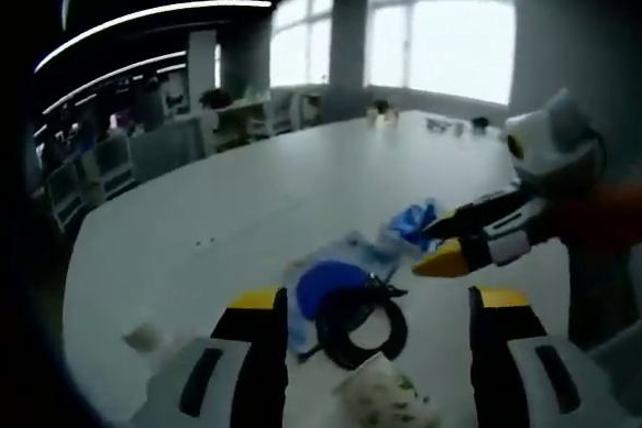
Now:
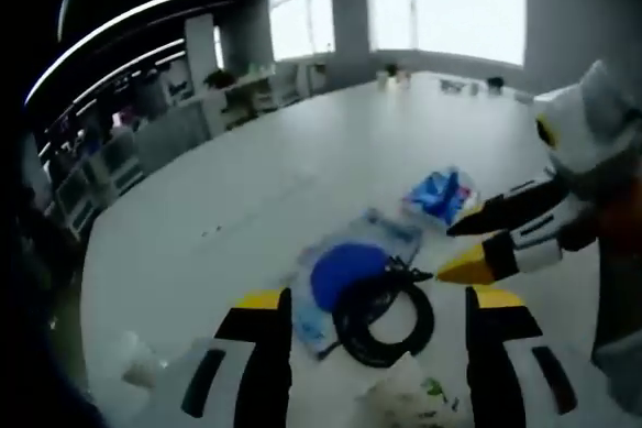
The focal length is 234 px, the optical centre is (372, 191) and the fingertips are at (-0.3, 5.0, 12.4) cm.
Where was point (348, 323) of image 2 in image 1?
[329, 329]
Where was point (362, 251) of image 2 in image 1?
[343, 269]
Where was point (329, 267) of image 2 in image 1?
[313, 281]
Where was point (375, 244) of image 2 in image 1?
[355, 264]
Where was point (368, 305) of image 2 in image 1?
[348, 315]
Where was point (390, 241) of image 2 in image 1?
[369, 262]
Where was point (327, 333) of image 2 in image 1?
[309, 338]
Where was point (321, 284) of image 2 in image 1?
[305, 295]
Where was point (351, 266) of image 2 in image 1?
[332, 281]
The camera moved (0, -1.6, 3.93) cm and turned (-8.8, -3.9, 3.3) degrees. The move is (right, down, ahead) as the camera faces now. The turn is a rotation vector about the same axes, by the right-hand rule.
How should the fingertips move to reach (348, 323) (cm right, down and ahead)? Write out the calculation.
Same point in image 1: (329, 329)
Lens distortion: too large to triangulate
Depth ≈ 21.8 cm
Right of the camera ≈ -2.5 cm
Down from the camera ≈ 13.9 cm
From the fingertips = (right, down, depth) - fingertips = (-2.5, 13.9, 21.8) - (-0.3, 5.0, 12.4) = (-2.2, 8.9, 9.4) cm
Between the fingers? no
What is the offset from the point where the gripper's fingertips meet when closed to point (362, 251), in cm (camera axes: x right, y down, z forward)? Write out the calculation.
Same point in image 1: (343, 269)
Lens distortion: too large to triangulate
Depth ≈ 30.7 cm
Right of the camera ≈ -1.4 cm
Down from the camera ≈ 8.1 cm
From the fingertips = (right, down, depth) - fingertips = (-1.4, 8.1, 30.7) - (-0.3, 5.0, 12.4) = (-1.1, 3.1, 18.3) cm
Between the fingers? no
